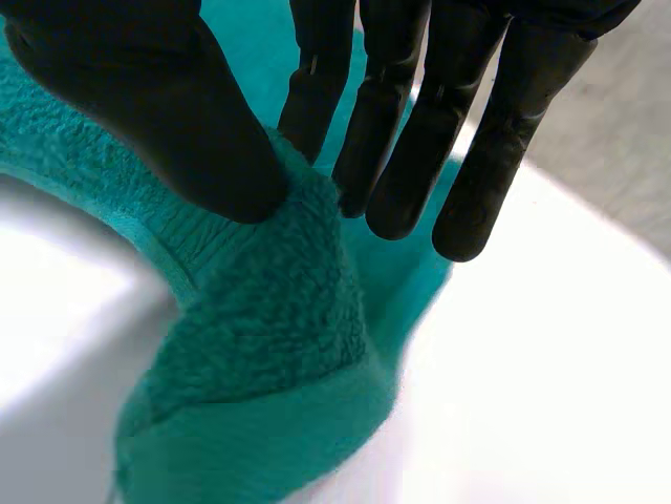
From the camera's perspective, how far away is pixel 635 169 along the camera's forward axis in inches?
19.95

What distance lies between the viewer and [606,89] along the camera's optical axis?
483 millimetres

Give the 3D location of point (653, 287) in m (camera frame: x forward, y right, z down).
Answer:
(0.425, 0.334, 0.040)

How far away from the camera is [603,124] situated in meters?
0.500

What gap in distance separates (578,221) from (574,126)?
133mm

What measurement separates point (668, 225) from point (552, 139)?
0.181 metres

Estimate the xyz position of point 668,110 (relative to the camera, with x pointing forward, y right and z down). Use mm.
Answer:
(469, 385, -158)

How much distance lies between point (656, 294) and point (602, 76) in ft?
0.846

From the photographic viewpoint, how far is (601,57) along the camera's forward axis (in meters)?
0.472

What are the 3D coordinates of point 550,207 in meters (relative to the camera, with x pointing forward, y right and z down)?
(0.454, 0.242, -0.045)

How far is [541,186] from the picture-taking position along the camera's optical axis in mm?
495

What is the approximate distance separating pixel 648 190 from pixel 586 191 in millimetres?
67

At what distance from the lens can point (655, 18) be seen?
44.0cm

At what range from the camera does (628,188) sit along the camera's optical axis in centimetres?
51.9

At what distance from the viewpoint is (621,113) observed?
1.601 feet

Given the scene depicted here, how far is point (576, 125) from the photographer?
51.3 centimetres
